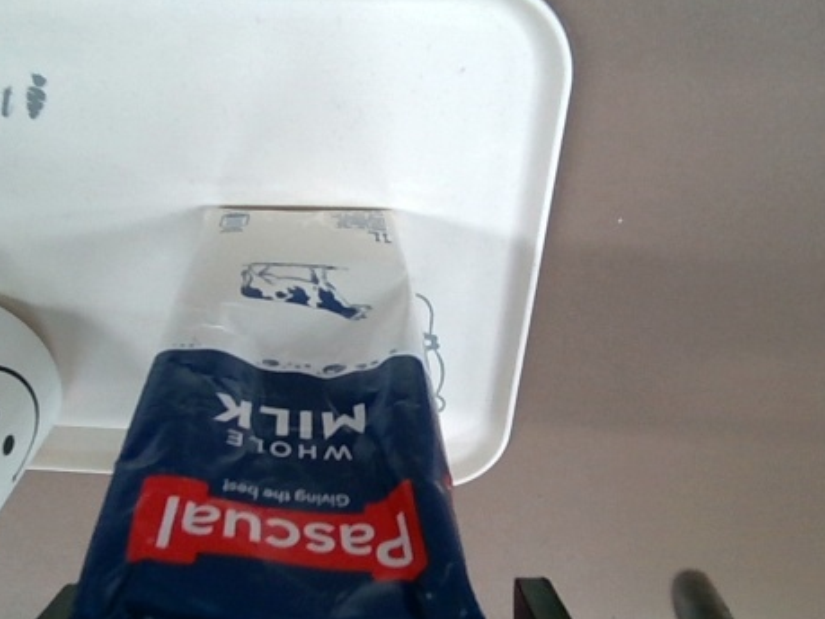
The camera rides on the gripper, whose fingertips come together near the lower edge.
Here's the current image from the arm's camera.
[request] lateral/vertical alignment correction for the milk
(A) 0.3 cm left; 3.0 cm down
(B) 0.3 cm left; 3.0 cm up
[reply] (B)
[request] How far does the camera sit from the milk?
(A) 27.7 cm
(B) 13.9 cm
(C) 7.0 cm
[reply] (B)
